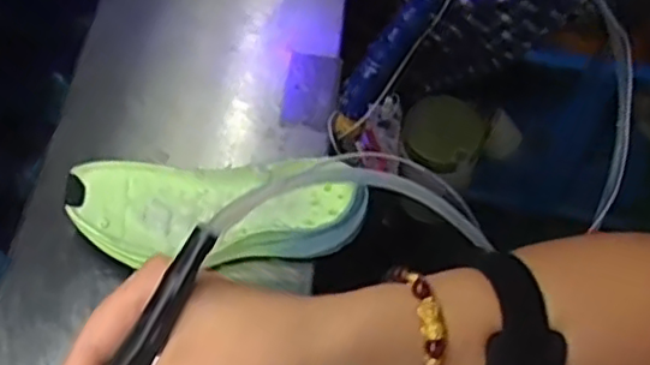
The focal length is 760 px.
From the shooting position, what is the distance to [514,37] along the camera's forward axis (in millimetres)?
1041

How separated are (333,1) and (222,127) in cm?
19.3

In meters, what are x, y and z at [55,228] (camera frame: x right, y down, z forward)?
(-0.214, 0.037, 0.598)

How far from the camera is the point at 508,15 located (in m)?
1.006

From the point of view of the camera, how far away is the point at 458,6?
1.018 meters

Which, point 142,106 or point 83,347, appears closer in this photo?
point 83,347

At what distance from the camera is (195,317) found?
28.3cm

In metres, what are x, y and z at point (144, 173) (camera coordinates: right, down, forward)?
(-0.145, -0.006, 0.610)

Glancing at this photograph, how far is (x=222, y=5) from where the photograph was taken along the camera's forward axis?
0.753 m

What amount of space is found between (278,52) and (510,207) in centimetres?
72.9

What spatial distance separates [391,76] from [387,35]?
0.043m

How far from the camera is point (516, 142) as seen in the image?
1.340m

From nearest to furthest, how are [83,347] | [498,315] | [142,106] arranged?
1. [83,347]
2. [498,315]
3. [142,106]

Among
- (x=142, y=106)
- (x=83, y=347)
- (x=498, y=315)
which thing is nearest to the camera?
(x=83, y=347)

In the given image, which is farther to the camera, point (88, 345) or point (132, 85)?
point (132, 85)

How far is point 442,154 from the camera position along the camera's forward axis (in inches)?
27.25

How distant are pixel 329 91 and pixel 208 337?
1.422 feet

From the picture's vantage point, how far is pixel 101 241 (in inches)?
22.15

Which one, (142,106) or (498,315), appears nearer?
(498,315)

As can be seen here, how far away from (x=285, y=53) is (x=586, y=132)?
69.5 cm

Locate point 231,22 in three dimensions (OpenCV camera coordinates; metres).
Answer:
(-0.091, -0.153, 0.739)

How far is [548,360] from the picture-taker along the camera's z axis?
0.339m

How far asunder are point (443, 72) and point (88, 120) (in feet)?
2.253
